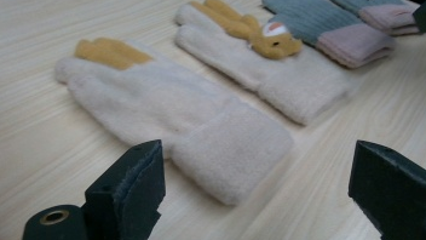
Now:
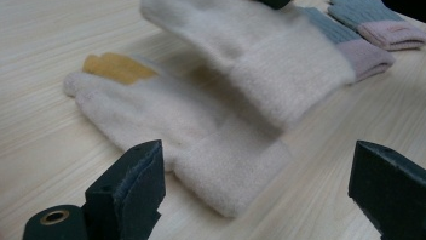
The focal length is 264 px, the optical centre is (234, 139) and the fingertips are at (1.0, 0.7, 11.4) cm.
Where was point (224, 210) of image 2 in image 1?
[225, 198]
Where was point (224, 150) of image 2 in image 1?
[224, 136]
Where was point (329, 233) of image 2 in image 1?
[333, 220]
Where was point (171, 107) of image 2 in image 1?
[168, 92]
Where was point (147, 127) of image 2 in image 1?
[143, 113]
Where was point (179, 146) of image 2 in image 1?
[177, 132]
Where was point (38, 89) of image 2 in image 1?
[27, 75]
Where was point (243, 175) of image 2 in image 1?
[244, 161]
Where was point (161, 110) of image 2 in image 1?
[157, 96]
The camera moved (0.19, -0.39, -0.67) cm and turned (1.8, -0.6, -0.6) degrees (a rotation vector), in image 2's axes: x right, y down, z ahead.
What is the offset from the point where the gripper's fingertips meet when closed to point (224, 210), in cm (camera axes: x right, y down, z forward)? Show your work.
Same point in image 1: (225, 198)
Lens distortion: small
Without the rotation = (225, 198) rotated by (-1.8, 0.6, 0.6) degrees = (227, 207)
Shift in x = 227 − 224 = 3 px, too small to triangulate
Depth ≈ 15.4 cm
Right of the camera = (x − centre x) × depth / focal length = (224 − 234) × 15.4 / 264 = -0.6 cm
Down from the camera = (y − centre y) × depth / focal length = (210 − 139) × 15.4 / 264 = 4.1 cm
From the fingertips = (right, down, depth) − fingertips = (-0.6, 4.1, 15.4) − (1.0, 0.7, 11.4) = (-1.6, 3.4, 4.0) cm
Between the fingers? no
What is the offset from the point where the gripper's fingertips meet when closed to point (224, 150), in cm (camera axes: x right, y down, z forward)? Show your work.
Same point in image 1: (224, 136)
Lens distortion: small
Without the rotation = (224, 136) rotated by (-1.8, 0.6, 0.6) degrees = (227, 144)
Shift in y = 144 − 150 = -6 px, too small to triangulate
Depth ≈ 18.2 cm
Right of the camera = (x − centre x) × depth / focal length = (224 − 234) × 18.2 / 264 = -0.7 cm
Down from the camera = (y − centre y) × depth / focal length = (150 − 139) × 18.2 / 264 = 0.8 cm
From the fingertips = (right, down, depth) − fingertips = (-0.7, 0.8, 18.2) − (1.0, 0.7, 11.4) = (-1.7, 0.1, 6.8) cm
Between the fingers? no
